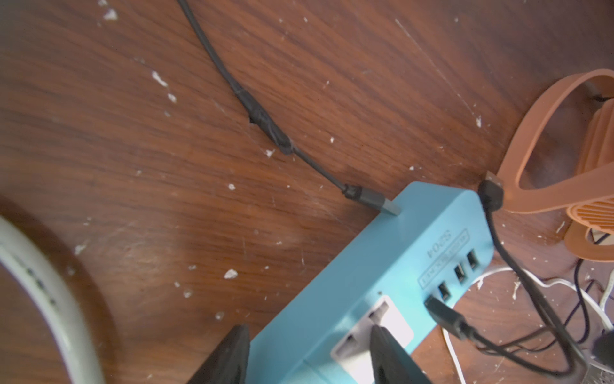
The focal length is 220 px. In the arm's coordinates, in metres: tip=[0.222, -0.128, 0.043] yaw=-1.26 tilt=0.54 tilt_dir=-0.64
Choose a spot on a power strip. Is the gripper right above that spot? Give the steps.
Power strip: at (419, 255)
Spot straight below the gripper: (306, 322)
Offset right in the image ~ 0.050 m
Offset up in the image ~ 0.025 m
Image right, in the arm's axes = (cos(yaw), sin(yaw)) = (cos(-1.26), sin(-1.26)) = (0.306, -0.952)
Image up, in the arm's axes = (-sin(yaw), cos(yaw)) = (0.952, 0.306)
Move = offset right * image right + offset up * image up = 0.050 * (0.306, -0.952) + 0.025 * (0.952, 0.306) = (0.039, -0.040) m
Goal = tip + move = (0.222, -0.128) + (0.039, -0.040) = (0.261, -0.168) m
Distance to move = sqrt(0.039**2 + (-0.040)**2) = 0.056 m
Lined up (within 0.02 m)? 0.056 >= 0.02, so no
